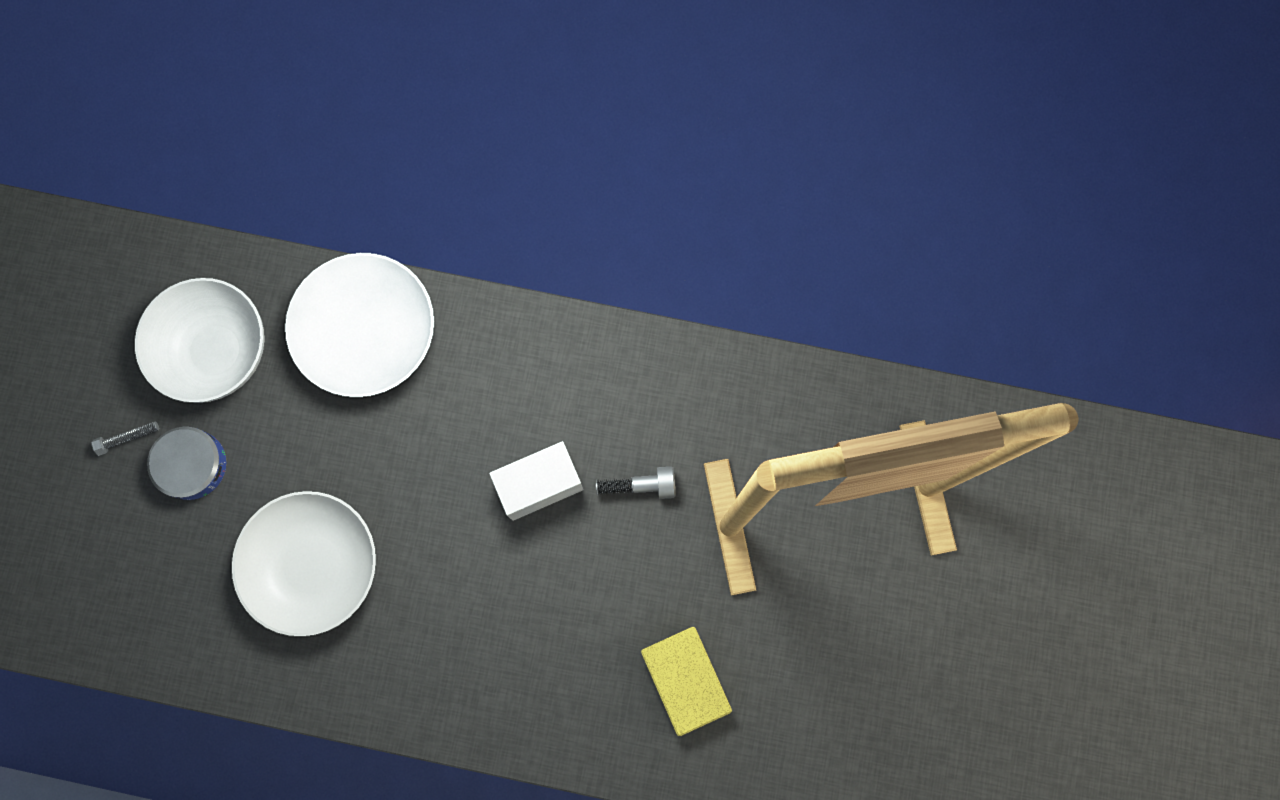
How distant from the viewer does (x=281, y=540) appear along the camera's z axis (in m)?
1.41

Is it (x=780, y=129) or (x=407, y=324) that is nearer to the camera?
(x=407, y=324)

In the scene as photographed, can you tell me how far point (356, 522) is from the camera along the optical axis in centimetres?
139.4

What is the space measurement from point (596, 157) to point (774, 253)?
0.39 metres

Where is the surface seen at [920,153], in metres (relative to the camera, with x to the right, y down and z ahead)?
(0.535, -0.470, 2.251)

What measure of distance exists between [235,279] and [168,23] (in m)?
1.09

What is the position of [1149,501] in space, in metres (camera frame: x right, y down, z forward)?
(0.615, 0.123, 1.425)

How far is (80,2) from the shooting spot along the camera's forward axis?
231.3 cm

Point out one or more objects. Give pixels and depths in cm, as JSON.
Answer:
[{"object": "box", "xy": [536, 481], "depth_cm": 136.3}, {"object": "bowl", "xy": [199, 340], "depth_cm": 146.1}]

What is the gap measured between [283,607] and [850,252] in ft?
4.16

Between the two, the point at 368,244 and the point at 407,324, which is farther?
the point at 368,244

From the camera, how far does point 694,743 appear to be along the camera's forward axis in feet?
4.50

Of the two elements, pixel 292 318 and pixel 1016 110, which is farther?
pixel 1016 110

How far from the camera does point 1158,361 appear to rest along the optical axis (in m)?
2.17

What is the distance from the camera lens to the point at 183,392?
1.42 meters

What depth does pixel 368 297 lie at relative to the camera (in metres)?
1.47

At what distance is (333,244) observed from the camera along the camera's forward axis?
2.22m

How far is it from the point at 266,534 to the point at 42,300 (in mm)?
421
